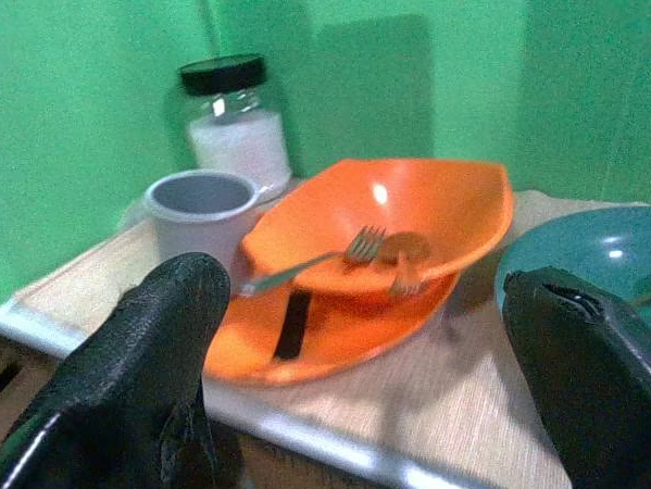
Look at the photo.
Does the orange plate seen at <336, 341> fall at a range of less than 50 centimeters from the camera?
Yes
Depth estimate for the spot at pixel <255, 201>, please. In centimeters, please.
Depth: 32.6 centimeters.
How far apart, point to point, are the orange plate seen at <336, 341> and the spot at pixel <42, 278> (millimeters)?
Somewhere around 316 millimeters.
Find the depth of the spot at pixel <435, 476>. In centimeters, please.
I'd estimate 21.4 centimeters.
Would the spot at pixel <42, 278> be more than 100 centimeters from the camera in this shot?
No
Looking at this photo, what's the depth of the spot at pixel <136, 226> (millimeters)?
Approximately 496 millimeters.
